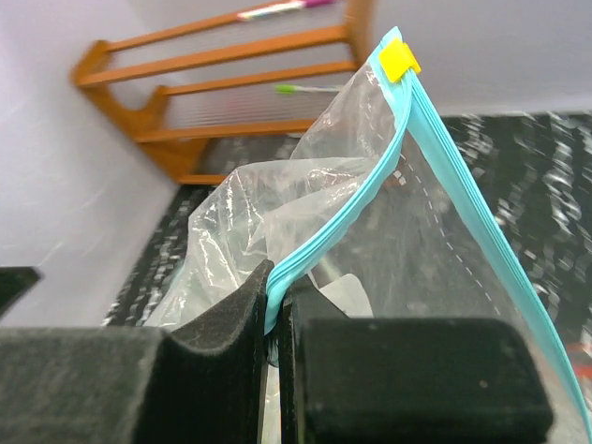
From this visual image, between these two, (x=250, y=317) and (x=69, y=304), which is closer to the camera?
(x=250, y=317)

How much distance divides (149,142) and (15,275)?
1.688 feet

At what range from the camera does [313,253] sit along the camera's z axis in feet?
0.376

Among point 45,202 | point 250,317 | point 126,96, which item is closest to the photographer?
point 250,317

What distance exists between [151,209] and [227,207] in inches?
26.48

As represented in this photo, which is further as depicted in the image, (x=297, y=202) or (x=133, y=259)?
(x=133, y=259)

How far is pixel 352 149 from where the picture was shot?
0.179 metres

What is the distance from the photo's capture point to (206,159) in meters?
0.853

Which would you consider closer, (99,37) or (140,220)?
(99,37)

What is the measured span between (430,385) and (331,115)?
163 millimetres

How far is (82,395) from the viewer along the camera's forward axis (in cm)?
2.9

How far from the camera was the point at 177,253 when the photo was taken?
2.396 feet

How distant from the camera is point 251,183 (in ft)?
0.665

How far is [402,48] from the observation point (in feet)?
0.436

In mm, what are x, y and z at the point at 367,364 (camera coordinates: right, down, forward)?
(7, 13, 34)

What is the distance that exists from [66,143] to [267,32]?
0.416m

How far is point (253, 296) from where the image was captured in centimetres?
9.9

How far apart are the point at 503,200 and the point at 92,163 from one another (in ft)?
2.324

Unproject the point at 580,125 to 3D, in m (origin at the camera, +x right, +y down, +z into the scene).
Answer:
(0.429, -0.146, 0.549)

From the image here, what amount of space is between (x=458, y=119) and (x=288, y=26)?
346 mm

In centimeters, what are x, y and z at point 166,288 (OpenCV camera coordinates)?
(-24.5, 12.5, 69.4)

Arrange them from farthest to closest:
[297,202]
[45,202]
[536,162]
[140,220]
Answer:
[140,220] > [45,202] > [536,162] > [297,202]

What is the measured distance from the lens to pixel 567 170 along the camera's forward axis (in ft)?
1.706
